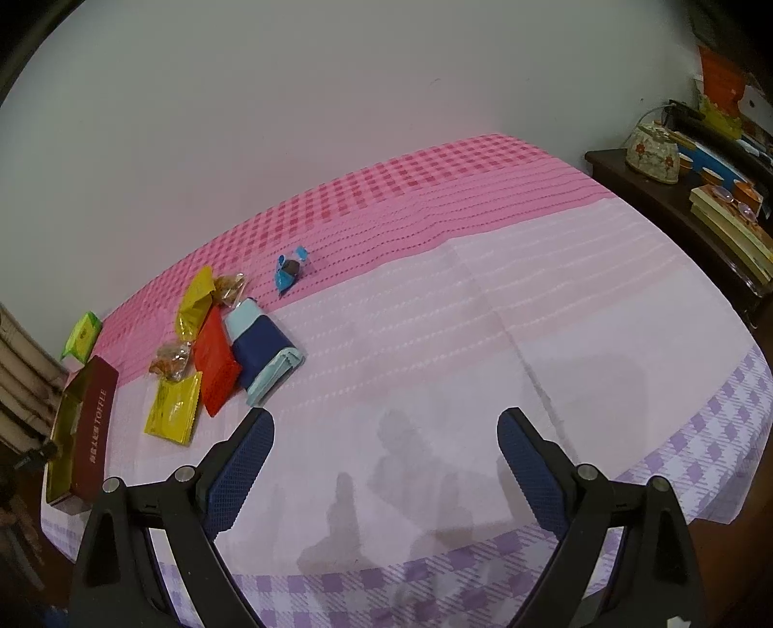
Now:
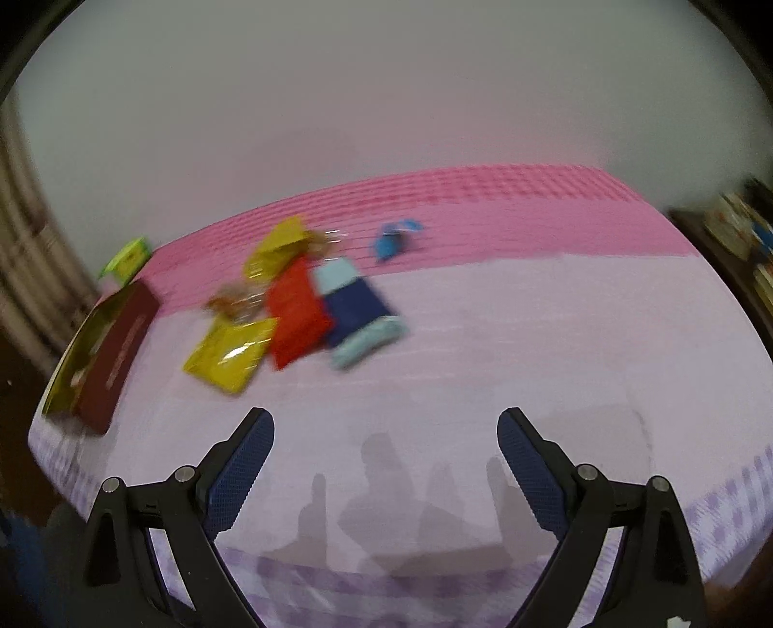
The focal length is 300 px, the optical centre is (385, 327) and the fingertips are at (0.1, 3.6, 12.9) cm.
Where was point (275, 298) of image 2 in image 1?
[197, 352]
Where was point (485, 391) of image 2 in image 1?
[378, 400]
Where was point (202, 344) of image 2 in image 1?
[154, 406]
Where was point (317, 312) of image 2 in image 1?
[229, 359]
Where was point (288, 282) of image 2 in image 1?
[206, 334]
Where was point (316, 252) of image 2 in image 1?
[228, 298]
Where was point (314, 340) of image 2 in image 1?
[231, 385]
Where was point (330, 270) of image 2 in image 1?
[240, 314]
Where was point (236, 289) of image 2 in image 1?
[171, 348]
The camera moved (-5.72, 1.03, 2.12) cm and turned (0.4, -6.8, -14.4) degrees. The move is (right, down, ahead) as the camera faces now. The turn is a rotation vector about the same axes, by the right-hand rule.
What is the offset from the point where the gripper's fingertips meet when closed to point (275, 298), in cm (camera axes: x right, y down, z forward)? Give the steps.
Same point in image 1: (197, 352)
Lens distortion: too large to triangulate
Depth by eye ≈ 25.7 cm
Right of the camera ≈ -10.0 cm
Down from the camera ≈ -2.7 cm
From the fingertips = (right, down, depth) - fingertips = (-10.0, -2.7, 25.7) - (0.1, 3.6, 12.9) = (-10.1, -6.3, 12.8) cm
Is that point where the fingertips would close? no
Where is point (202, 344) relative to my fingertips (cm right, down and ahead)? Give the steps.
Same point in image 1: (154, 406)
Lens distortion: too large to triangulate
Depth by eye ≈ 24.7 cm
Right of the camera ≈ -17.5 cm
Down from the camera ≈ 1.6 cm
From the fingertips = (right, down, depth) - fingertips = (-17.5, 1.6, 24.7) - (0.1, 3.6, 12.9) = (-17.6, -2.0, 11.8) cm
Is that point where the fingertips would close? no
